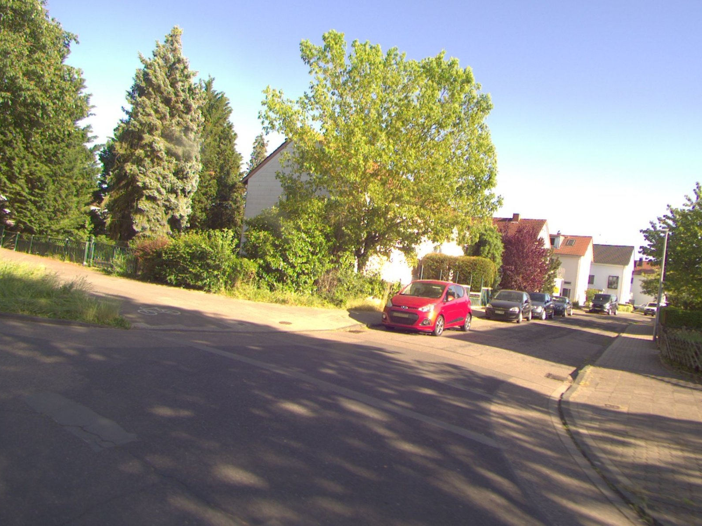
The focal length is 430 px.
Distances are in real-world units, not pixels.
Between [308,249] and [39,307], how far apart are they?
7.96 meters

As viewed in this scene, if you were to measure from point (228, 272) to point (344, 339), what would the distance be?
19.2ft

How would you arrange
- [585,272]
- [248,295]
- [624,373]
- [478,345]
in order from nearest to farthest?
[624,373]
[478,345]
[248,295]
[585,272]

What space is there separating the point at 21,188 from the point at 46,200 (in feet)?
4.01

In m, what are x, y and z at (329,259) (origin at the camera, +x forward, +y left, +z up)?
(15.32, 0.75, 0.11)

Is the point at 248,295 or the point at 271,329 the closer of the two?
the point at 271,329

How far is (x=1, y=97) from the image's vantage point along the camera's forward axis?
1421 centimetres

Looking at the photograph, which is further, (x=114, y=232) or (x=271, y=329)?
(x=114, y=232)

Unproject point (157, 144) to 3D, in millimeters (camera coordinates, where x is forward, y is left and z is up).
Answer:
(29472, 12691, 7464)

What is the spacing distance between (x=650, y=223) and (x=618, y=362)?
18.0 metres

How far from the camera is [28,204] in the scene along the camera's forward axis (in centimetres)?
2318

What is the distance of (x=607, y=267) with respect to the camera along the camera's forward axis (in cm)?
6525

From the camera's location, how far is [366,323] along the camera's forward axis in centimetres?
1269

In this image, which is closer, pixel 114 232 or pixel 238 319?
pixel 238 319

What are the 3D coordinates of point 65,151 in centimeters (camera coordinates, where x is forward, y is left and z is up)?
(2335, 1468, 552)

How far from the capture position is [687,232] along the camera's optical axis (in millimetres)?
23153

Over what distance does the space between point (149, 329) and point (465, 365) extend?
6016 mm

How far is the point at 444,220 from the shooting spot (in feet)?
48.5

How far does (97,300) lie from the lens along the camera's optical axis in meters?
10.0

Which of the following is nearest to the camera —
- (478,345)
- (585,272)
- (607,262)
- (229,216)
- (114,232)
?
(478,345)

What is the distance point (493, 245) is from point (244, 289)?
1856 cm

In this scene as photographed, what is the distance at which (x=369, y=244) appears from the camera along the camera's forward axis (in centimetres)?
1644

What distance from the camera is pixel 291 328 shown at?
10422 millimetres
